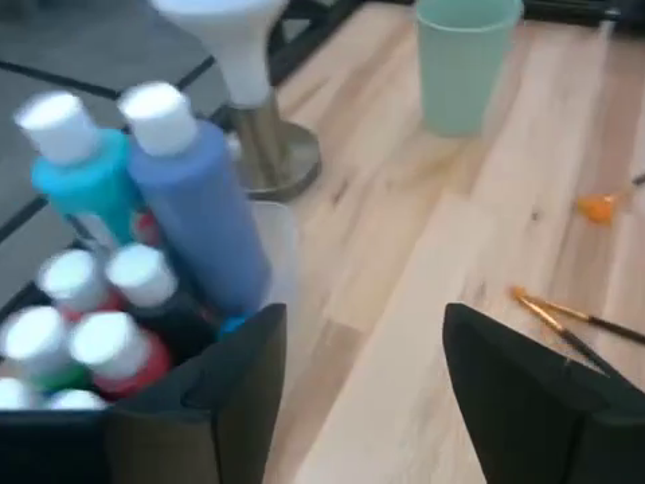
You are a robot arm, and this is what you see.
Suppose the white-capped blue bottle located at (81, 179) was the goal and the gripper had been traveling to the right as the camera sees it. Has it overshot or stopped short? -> Overshot.
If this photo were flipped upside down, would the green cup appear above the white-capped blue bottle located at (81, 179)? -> No.
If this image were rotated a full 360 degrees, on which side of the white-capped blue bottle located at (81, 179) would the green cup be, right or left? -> Right.
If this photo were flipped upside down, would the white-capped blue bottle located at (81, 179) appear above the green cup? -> Yes.
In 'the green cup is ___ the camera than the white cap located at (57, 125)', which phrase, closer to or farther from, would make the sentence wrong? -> Closer to.
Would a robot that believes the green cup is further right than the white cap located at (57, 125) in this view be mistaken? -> No.
